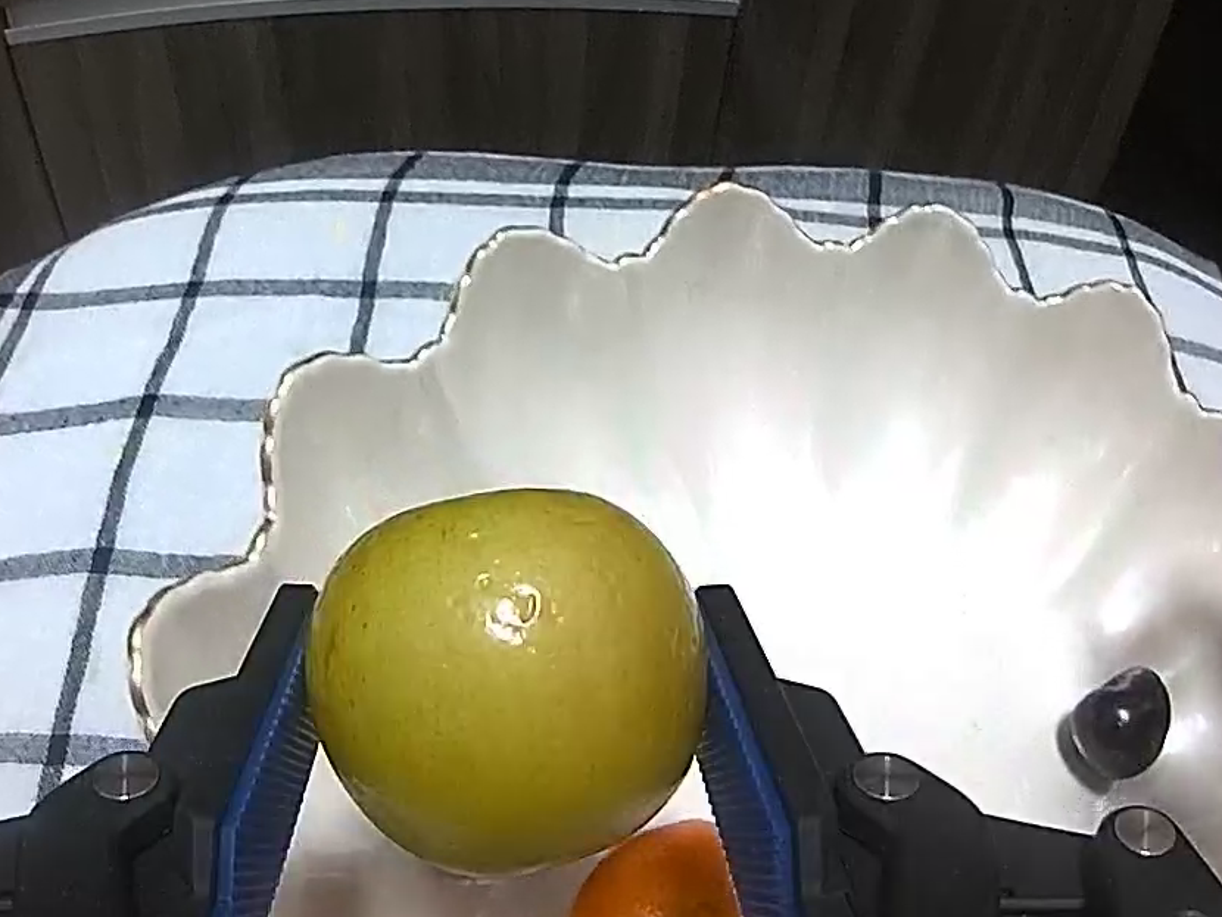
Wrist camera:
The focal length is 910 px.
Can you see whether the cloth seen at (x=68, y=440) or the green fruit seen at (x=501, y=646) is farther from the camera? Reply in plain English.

Of the cloth seen at (x=68, y=440) and the green fruit seen at (x=501, y=646), the more remote from the camera is the cloth.

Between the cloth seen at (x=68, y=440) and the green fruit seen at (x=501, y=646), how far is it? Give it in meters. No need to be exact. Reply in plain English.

The real-world distance between the green fruit seen at (x=501, y=646) and the cloth seen at (x=68, y=440) is approximately 0.21 m.

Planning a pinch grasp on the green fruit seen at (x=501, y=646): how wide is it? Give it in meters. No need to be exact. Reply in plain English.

Measured across, the green fruit seen at (x=501, y=646) comes to 0.04 m.

